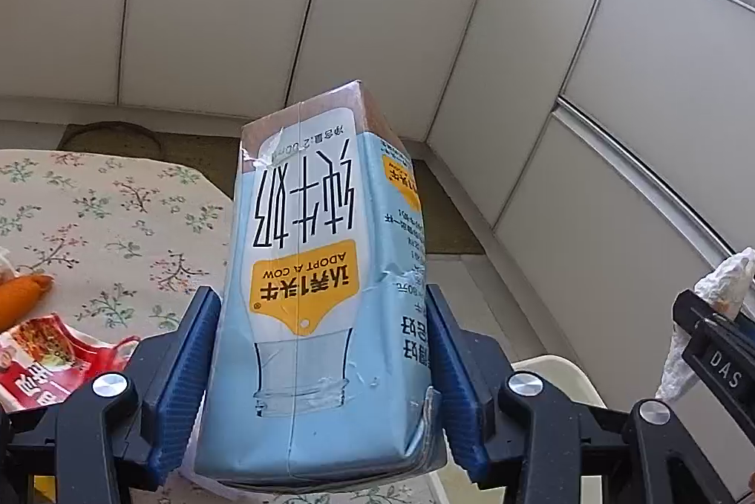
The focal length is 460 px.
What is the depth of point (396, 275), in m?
0.096
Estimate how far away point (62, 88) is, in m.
0.949
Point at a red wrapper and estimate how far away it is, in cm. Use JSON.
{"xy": [33, 365], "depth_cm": 23.7}
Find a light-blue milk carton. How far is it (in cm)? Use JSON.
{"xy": [318, 395], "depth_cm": 8.6}
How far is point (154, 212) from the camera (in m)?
0.462
